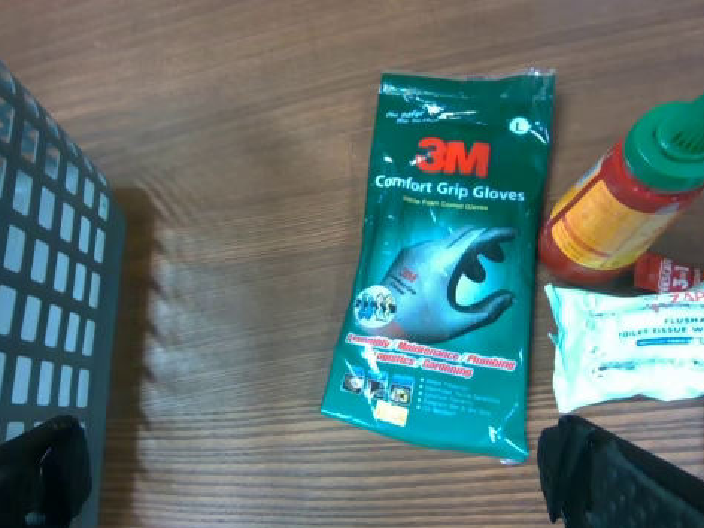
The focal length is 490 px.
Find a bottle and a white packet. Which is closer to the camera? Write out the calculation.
Bottle: pixel (616, 209), depth ~ 25.3 cm
White packet: pixel (667, 348), depth ~ 29.6 cm
Depths: 25.3 < 29.6
Answer: bottle
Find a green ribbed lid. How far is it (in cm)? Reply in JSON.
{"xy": [680, 142], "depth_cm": 21.0}
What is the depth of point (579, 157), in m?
0.380
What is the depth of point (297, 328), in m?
0.379
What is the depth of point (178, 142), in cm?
45.4
